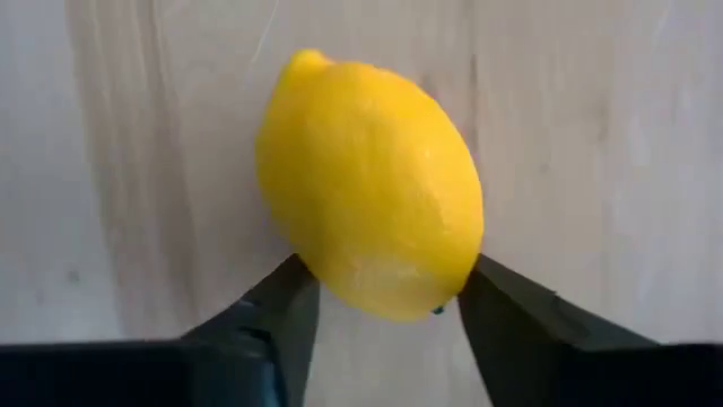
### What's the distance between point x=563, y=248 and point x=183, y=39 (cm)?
approximately 14.0 centimeters

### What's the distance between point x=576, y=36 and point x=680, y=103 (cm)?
approximately 4.4 centimeters

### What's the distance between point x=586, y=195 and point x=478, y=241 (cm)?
approximately 6.3 centimeters

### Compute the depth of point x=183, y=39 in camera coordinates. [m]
approximately 0.108 meters

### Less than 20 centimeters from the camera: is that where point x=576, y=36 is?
yes

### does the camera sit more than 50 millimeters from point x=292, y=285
yes

